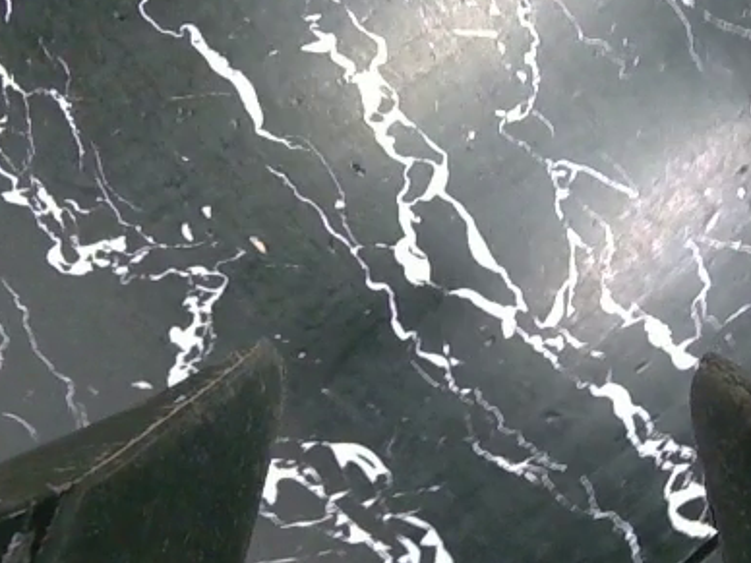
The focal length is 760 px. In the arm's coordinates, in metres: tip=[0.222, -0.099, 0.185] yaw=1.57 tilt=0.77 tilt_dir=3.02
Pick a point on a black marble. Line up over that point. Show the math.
Black marble: at (502, 109)
Spot straight below the gripper: (441, 270)
Gap right in the image ≈ 0.026 m
Gap up in the image ≈ 0.067 m
Image right, in the arm's axes = (cos(yaw), sin(yaw)) = (cos(1.57), sin(1.57)) = (0.001, 1.000)
Image up, in the arm's axes = (-sin(yaw), cos(yaw)) = (-1.000, 0.001)
Move = gap right × image right + gap up × image up = 0.026 × (0.001, 1.000) + 0.067 × (-1.000, 0.001) = (-0.067, 0.026) m
Goal = tip + move = (0.222, -0.099) + (-0.067, 0.026) = (0.155, -0.073) m
Length of the move = √((-0.067)² + 0.026²) = 0.072 m
Lined up before moving (within 0.02 m)? 0.072 ≥ 0.02, so no
